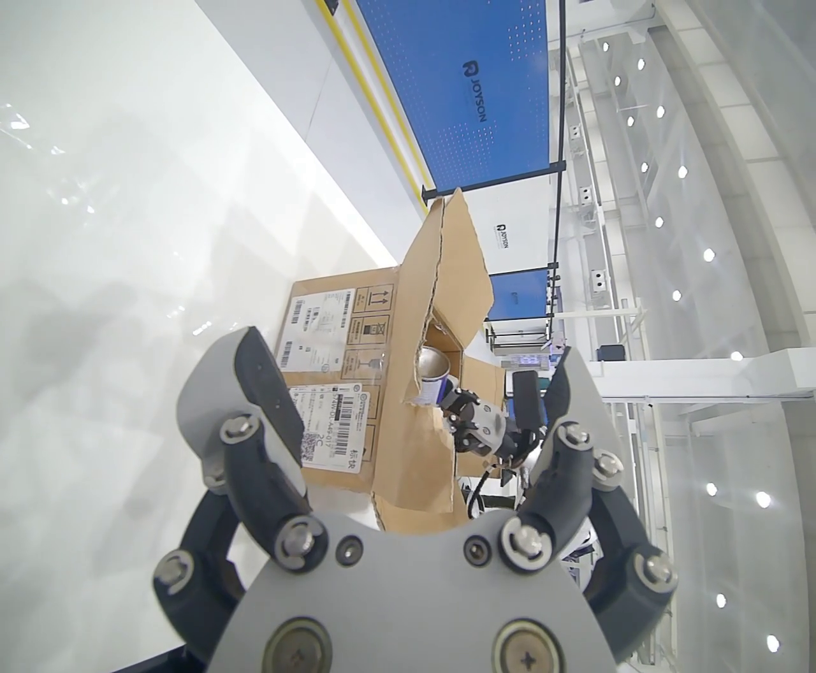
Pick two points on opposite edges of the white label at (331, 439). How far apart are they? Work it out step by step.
Actual span ≈ 8.4 cm
Endpoints: (329, 385), (333, 470)
Span in the image = √((333 − 329)² + (470 − 385)²) = 85 px
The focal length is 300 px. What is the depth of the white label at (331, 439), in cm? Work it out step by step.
Depth = focal length × actual span ÷ span in the image = 300 × 8.4 ÷ 85 = 29.6 cm
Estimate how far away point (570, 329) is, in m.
7.741
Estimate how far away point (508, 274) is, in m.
3.758
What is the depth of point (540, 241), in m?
3.086
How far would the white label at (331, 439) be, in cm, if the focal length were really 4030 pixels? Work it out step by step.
Depth = focal length × actual span ÷ span in the image = 4030 × 8.4 ÷ 85 = 398.3 cm
